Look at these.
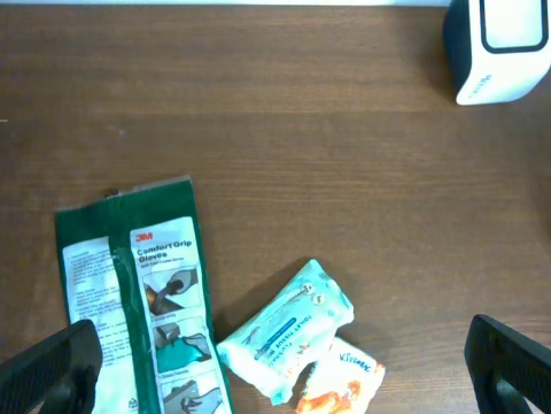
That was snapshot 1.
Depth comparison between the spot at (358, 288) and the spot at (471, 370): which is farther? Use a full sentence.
Comparing how far the spot at (358, 288) and the spot at (471, 370) are from the camera, the farther is the spot at (358, 288).
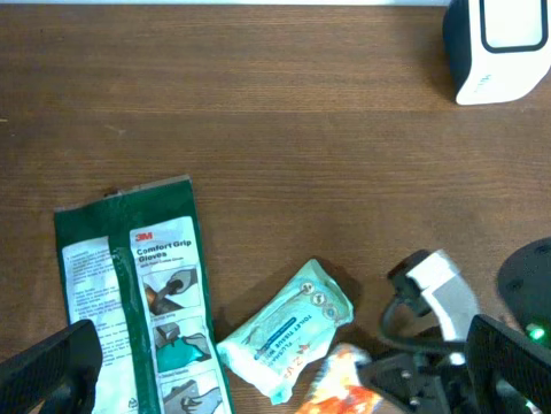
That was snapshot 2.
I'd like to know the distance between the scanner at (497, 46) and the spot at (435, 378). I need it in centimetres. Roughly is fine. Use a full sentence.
The segment joining the scanner at (497, 46) and the spot at (435, 378) has a length of 33 centimeters.
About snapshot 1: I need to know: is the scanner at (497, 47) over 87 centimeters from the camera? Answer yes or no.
no
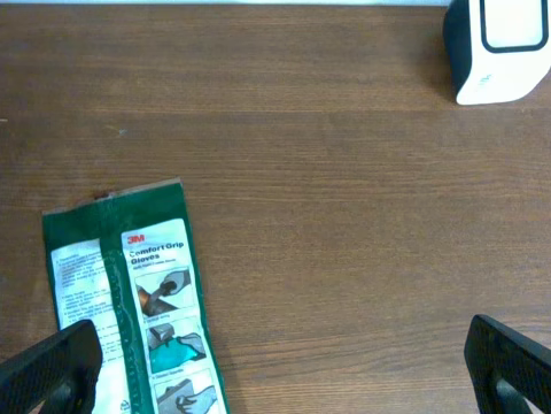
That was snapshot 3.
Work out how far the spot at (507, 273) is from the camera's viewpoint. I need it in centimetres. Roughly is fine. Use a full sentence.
The estimated depth of the spot at (507, 273) from the camera is 38 centimeters.
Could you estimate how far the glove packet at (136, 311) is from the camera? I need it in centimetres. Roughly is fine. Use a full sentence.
As far as I can tell, the glove packet at (136, 311) is 34 centimeters from the camera.
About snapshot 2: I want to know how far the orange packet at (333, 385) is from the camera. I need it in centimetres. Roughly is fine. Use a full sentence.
The orange packet at (333, 385) is at a depth of 32 centimeters.
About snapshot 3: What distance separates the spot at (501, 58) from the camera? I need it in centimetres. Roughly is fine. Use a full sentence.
In camera coordinates, the spot at (501, 58) has a depth of 37 centimeters.
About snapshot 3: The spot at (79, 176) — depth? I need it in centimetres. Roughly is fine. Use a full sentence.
Looking through the camera, the spot at (79, 176) is about 39 centimeters away.
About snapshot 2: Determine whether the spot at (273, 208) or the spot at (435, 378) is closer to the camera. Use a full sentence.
Between the spot at (273, 208) and the spot at (435, 378), the one closer to the camera is the spot at (435, 378).
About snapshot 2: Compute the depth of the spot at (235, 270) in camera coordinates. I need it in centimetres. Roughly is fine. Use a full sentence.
The depth of the spot at (235, 270) is 37 centimeters.
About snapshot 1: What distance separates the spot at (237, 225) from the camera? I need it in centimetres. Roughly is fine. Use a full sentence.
The distance from the camera to the spot at (237, 225) comes out to 38 centimeters.
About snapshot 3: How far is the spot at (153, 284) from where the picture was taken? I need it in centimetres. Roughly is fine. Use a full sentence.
Relative to the camera, the spot at (153, 284) sits at a depth of 35 centimeters.
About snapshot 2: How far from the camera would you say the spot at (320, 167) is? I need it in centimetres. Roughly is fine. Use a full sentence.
The range from the camera to the spot at (320, 167) is 40 centimeters.
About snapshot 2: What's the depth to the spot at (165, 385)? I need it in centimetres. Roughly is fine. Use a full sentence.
Relative to the camera, the spot at (165, 385) sits at a depth of 32 centimeters.
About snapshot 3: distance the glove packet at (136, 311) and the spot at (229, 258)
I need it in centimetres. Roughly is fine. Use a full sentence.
The vector from the glove packet at (136, 311) to the spot at (229, 258) has a length of 10 centimeters.
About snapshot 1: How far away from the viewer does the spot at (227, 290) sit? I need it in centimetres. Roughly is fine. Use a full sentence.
As far as I can tell, the spot at (227, 290) is 36 centimeters from the camera.
